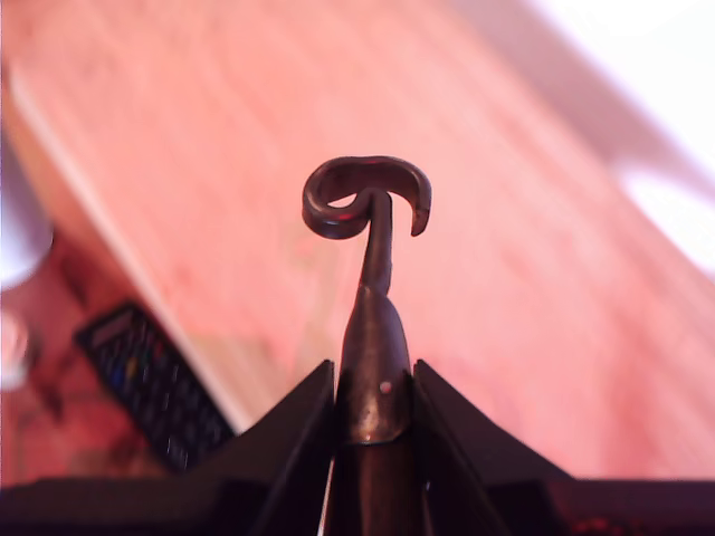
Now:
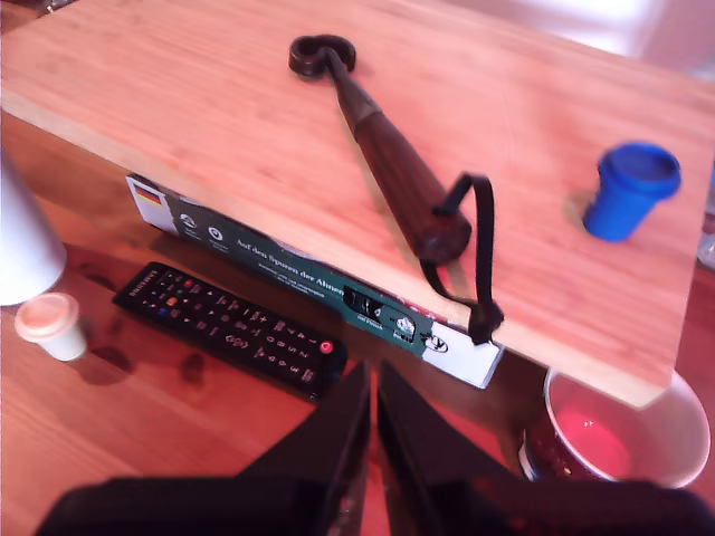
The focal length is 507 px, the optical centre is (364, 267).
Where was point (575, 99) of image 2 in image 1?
[664, 362]
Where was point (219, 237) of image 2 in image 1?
hidden
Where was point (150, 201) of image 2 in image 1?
hidden
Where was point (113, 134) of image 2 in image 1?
[115, 214]
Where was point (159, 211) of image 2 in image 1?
hidden
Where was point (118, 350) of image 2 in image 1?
[58, 393]
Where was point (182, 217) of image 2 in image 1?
hidden
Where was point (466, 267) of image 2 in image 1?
out of view
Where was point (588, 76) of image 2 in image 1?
[692, 330]
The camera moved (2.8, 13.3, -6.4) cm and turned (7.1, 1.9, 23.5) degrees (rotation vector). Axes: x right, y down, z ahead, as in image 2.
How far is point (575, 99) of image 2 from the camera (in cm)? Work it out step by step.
Match in image 1: (664, 362)
Lens distortion: small
Without the rotation = (664, 362) rotated by (-7.1, -1.9, -23.5) degrees = (672, 299)
Shift in y = 299 − 99 = 200 px
Pixels from centre = 299 − 267 = 32 px
Depth = (focal length × move down − pixels from centre × move ahead) ÷ shift = (507 × 13.3 − 32 × (-6.4)) ÷ 200 = (6743.1 − (-204.8)) ÷ 200 = 6947.9 ÷ 200 = 34.7 cm
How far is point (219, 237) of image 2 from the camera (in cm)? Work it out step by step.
Match in image 1: hidden, so can't triangulate
Depth ≈ 40.4 cm
